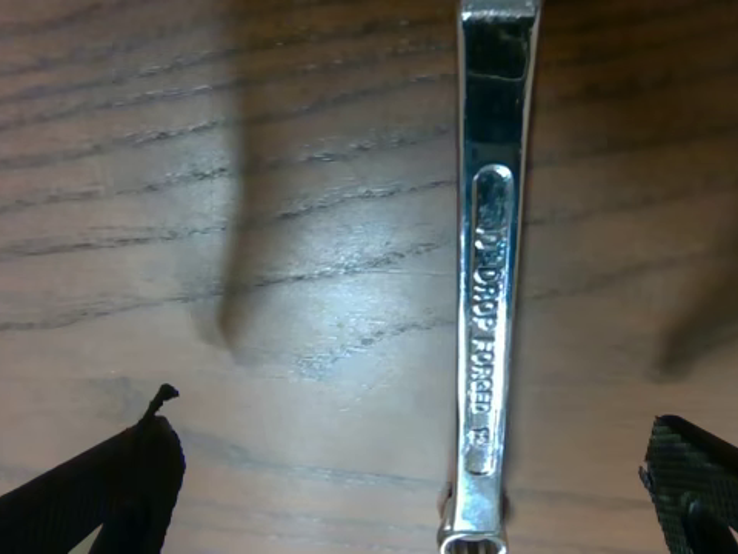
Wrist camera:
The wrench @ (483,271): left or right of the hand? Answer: Right, judging by the image.
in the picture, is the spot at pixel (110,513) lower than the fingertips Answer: Yes.
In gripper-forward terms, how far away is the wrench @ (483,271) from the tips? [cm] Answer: 0.8 cm along the approach axis.
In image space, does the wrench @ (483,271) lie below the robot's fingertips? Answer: No.
